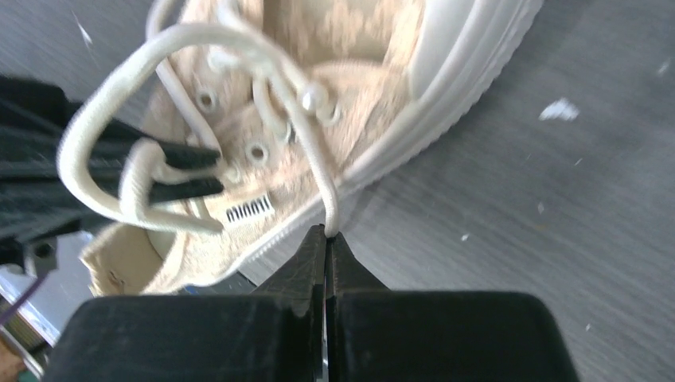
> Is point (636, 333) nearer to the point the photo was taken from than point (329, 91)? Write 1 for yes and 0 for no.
0
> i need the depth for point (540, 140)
Estimated at 0.123 meters.
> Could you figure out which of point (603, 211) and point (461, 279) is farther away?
That would be point (461, 279).
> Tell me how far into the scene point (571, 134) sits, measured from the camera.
About 0.118 meters from the camera.
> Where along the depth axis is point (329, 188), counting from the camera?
Looks like 0.117 meters.
